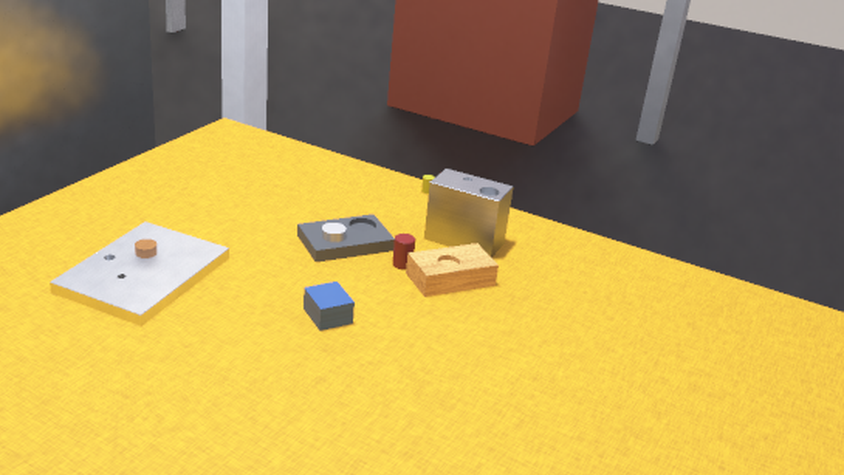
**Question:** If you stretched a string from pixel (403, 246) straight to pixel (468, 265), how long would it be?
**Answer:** approximately 7 cm

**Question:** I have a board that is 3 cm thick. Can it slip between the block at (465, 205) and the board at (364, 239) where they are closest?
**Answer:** yes

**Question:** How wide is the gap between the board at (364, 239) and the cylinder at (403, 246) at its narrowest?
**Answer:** approximately 2 cm

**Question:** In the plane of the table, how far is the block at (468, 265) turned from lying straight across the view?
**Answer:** approximately 24°

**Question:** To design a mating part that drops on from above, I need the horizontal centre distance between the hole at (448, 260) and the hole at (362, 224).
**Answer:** approximately 13 cm

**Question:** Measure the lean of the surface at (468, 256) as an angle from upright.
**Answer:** approximately 89°

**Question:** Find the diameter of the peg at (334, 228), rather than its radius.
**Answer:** approximately 3 cm

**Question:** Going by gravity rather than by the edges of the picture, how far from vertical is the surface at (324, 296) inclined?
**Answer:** approximately 89°

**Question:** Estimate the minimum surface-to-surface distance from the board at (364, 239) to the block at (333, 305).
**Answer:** approximately 8 cm

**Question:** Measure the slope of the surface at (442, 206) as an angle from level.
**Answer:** approximately 90°

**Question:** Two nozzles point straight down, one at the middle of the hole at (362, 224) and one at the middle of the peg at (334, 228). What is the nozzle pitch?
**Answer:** approximately 5 cm

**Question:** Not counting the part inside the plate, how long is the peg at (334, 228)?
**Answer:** approximately 1 cm

